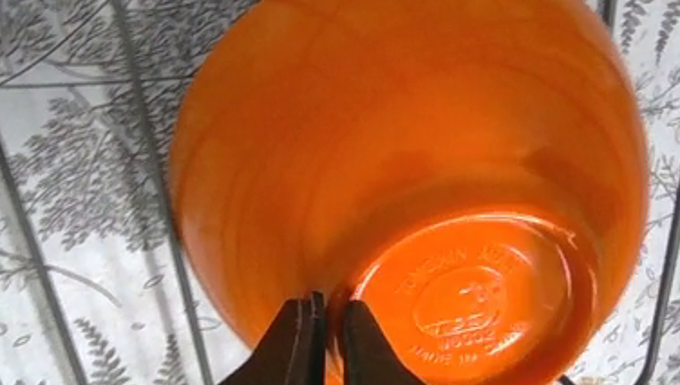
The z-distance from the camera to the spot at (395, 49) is 5.6 inches.
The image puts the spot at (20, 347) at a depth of 8.1 inches.
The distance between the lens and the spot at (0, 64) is 6.8 inches.
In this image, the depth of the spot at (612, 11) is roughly 10.0 inches.
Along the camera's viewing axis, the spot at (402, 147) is 5.4 inches out.
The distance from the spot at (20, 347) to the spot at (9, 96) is 2.8 inches.
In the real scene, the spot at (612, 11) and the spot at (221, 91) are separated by 6.1 inches, point to point.
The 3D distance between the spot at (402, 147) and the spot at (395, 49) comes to 0.8 inches.
